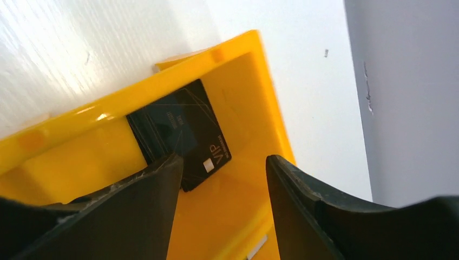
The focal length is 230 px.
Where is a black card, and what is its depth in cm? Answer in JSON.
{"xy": [183, 130], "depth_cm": 19.2}
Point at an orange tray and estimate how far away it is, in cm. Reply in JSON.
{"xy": [267, 81], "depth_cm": 14.5}
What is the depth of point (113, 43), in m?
0.162
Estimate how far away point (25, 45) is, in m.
0.134
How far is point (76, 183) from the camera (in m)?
0.158
